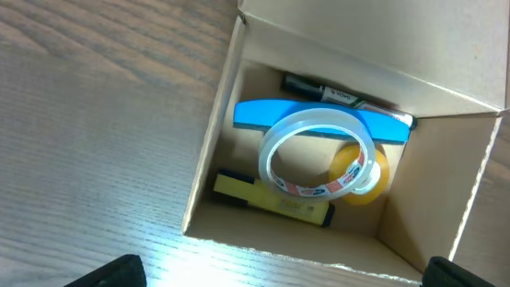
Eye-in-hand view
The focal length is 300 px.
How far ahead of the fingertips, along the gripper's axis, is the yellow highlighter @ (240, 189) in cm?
About 15.6 cm along the axis.

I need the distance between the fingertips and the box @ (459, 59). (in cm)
Around 18.9 cm, I'd say.

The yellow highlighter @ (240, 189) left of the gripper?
Yes.

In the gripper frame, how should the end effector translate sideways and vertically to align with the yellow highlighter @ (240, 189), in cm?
Move 3.5 cm to the left and 6.2 cm down.

